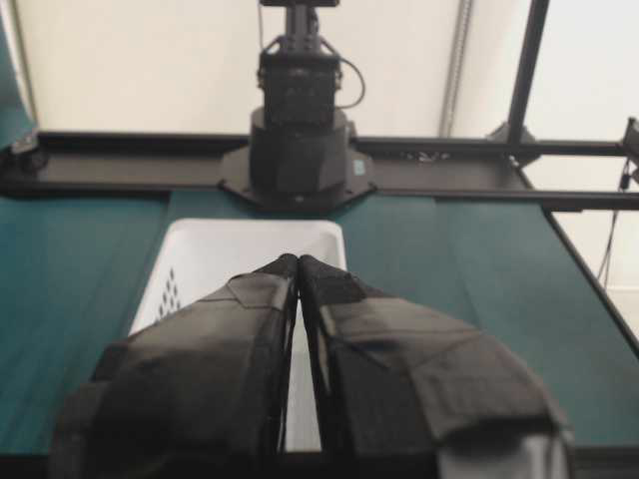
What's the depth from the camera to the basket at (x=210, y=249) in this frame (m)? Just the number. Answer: 0.534
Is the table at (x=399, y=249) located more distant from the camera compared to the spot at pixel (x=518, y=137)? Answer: No
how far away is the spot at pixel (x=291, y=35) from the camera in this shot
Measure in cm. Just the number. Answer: 66.7
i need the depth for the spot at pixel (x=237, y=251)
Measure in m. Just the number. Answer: 0.535
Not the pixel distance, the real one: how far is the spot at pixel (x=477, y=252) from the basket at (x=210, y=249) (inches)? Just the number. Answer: 12.4
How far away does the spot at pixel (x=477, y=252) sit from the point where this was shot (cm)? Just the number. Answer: 69.9
